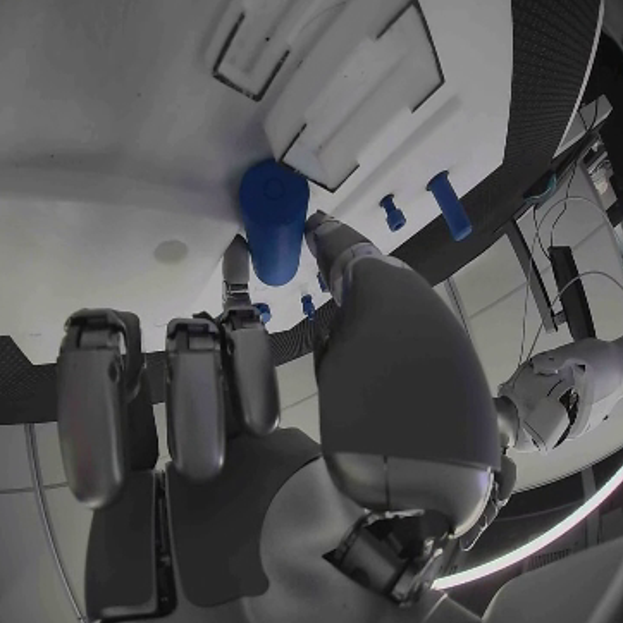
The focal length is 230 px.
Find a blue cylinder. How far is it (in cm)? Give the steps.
Position in the image: (450, 203)
Opposite edges: (435, 177), (464, 236)
Size in pixels = sqrt((464 - 435)^2 + (236 - 177)^2) = 66 px
Actual size ≈ 4.3 cm
Distance = focal length * actual size / size in pixels = 230 * 4.3 / 66 = 15.0 cm
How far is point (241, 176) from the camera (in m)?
0.106
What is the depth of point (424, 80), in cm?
6.5
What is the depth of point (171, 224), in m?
0.108
